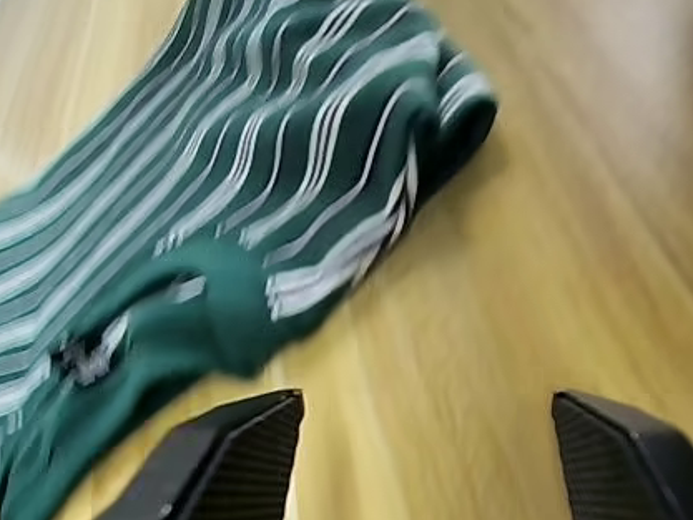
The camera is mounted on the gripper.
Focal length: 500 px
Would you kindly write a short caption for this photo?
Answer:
Striped green fabric on a wooden surface
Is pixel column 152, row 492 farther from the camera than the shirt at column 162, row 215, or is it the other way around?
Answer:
shirt at column 162, row 215
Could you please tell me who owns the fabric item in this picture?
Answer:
I'm sorry, but the photo doesn't show who owns it.
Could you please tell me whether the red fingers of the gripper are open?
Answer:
They're open, but black, not red.
